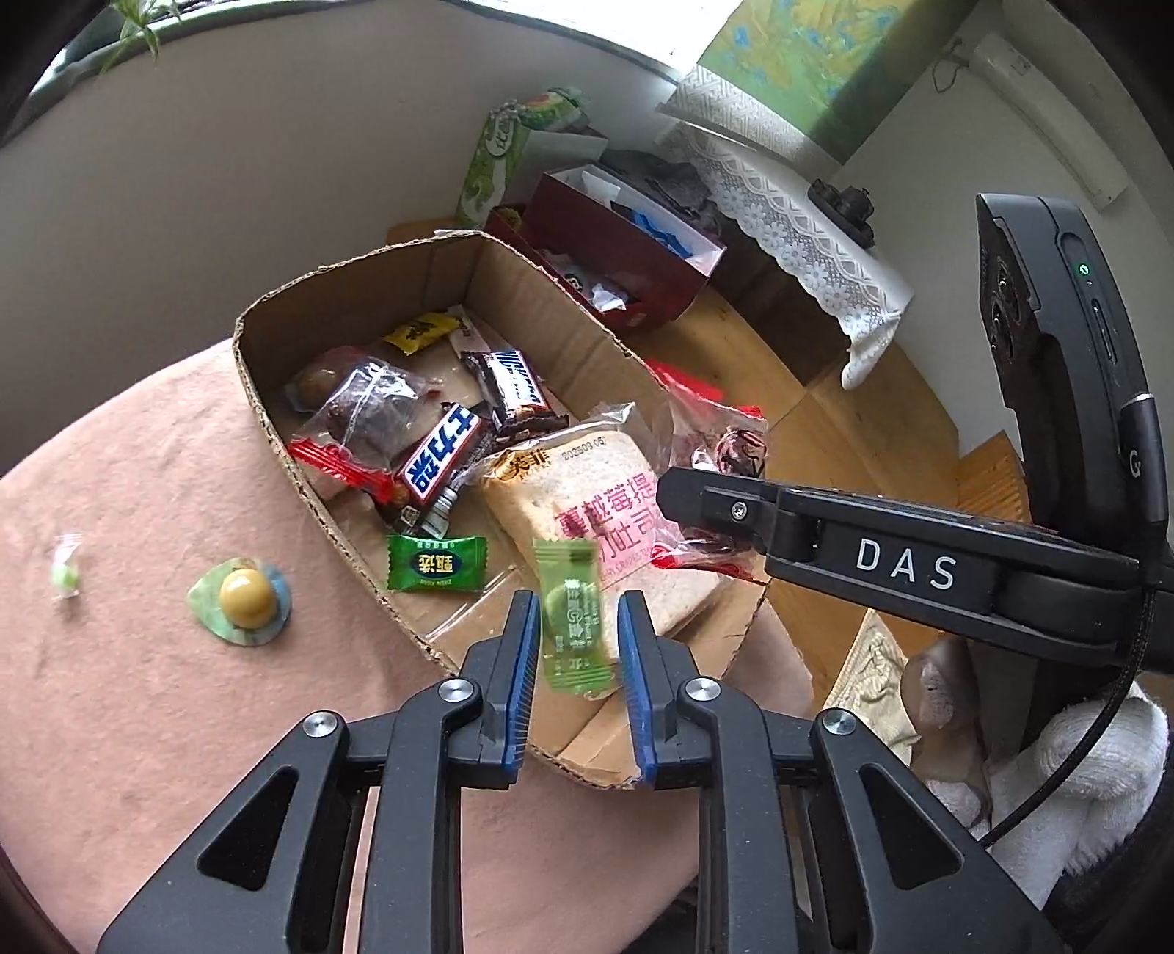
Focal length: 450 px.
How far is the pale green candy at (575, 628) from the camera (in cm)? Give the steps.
True size ≈ 4.5 cm
Endpoints: (567, 539), (581, 695)
Apparent size = √((581 - 567)² + (695 - 539)²) = 157 px
Depth = focal length · true size / apparent size = 450 · 4.5 / 157 = 12.9 cm
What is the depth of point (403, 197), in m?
0.633
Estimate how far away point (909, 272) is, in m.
1.496
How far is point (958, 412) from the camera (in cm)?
160.7
